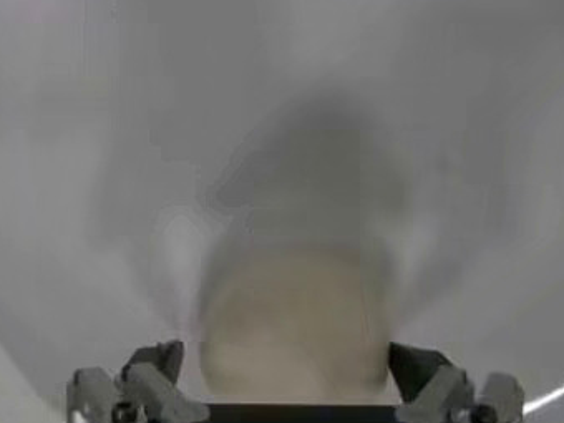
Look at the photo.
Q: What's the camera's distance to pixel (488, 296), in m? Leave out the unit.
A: 0.250
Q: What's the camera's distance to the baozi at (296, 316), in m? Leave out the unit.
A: 0.237
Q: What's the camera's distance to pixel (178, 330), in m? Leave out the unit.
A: 0.240
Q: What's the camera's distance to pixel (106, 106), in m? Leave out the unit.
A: 0.229
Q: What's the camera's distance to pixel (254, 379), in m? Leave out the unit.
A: 0.233
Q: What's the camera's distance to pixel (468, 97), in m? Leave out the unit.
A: 0.242
